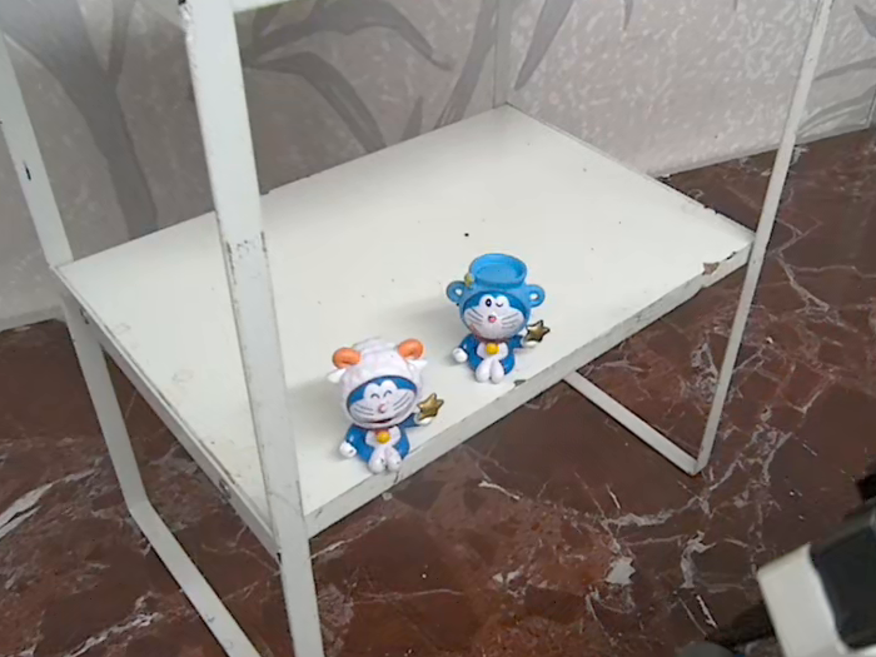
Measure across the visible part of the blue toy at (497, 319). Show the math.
Actual span: about 3.7 cm
Opposite edges: (458, 281), (524, 346)
Apparent span = sqrt((524 - 458)^2 + (346 - 281)^2) = 93 px
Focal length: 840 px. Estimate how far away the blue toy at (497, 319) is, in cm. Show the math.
Depth = focal length * actual span / apparent span = 840 * 3.7 / 93 = 33.4 cm
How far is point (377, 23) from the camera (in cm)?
67.2
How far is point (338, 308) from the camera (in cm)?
38.6
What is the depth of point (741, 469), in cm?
55.4
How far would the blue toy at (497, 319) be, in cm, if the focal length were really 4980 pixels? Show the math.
Depth = focal length * actual span / apparent span = 4980 * 3.7 / 93 = 198.1 cm
